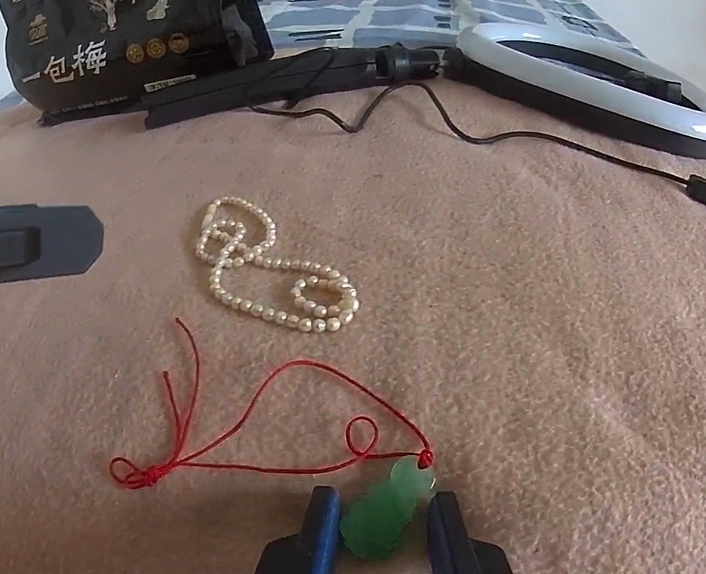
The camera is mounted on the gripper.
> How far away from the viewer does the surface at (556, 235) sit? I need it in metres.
0.192
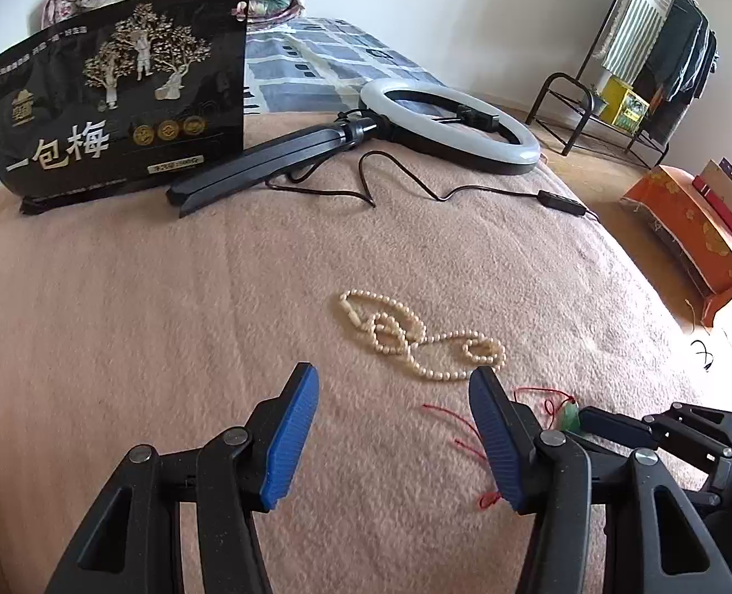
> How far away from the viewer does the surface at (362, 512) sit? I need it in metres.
0.128
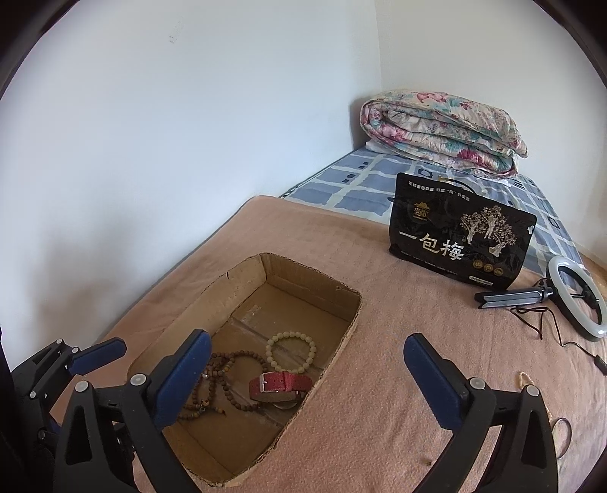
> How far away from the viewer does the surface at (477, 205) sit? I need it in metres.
0.256
